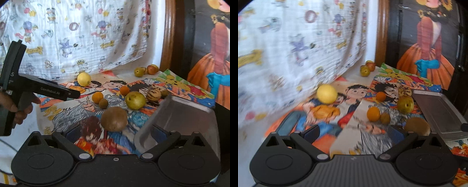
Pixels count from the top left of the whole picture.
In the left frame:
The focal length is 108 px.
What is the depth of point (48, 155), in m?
0.048
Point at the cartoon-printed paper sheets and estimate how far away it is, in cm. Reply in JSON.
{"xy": [69, 115], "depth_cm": 24.6}
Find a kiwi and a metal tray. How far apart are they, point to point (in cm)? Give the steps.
Kiwi: at (114, 118), depth: about 20.8 cm
Metal tray: at (187, 115), depth: about 28.8 cm
Gap in the image plane: about 22.9 cm
Depth gap = 28.8 - 20.8 = 8.0 cm
Total distance = sqrt(gap in the image plane^2 + depth gap^2) = sqrt(22.9^2 + 8.0^2) = 24.3 cm
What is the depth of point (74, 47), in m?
0.351
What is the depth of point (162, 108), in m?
0.303
